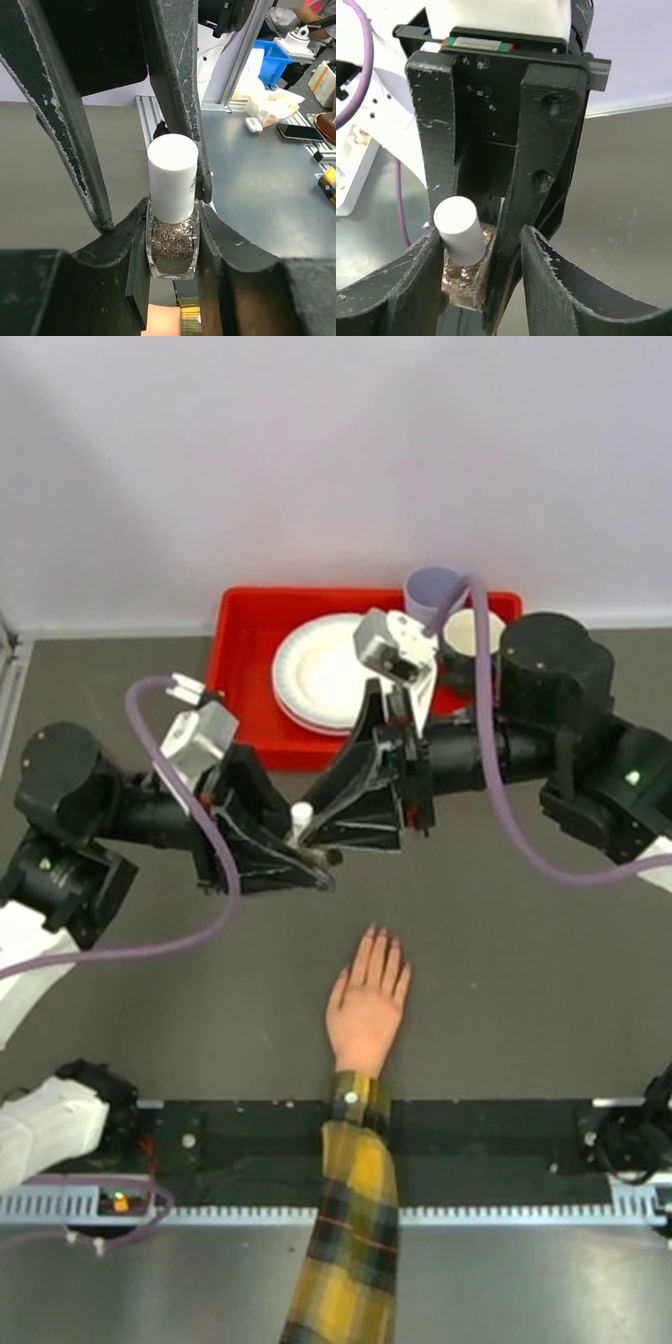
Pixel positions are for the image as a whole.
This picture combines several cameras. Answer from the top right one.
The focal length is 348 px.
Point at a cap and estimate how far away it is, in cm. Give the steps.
Pixel: (457, 228)
Edge pixels: (441, 237), (480, 225)
Apparent span = √((480 − 441)² + (237 − 225)²) = 41 px
True span ≈ 1.6 cm
Distance = focal length × true span ÷ apparent span = 348 × 1.6 ÷ 41 = 13.6 cm
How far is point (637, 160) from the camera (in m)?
0.615
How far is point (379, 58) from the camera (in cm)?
30.2
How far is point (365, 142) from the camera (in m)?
0.825
